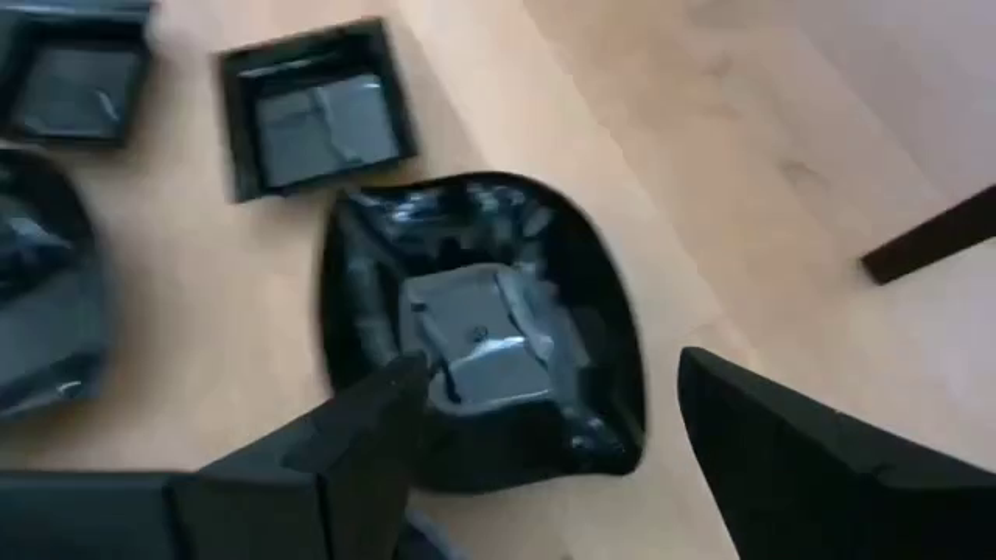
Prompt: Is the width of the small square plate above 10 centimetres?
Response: Nope.

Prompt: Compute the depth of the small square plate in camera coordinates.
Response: Roughly 18.7 centimetres.

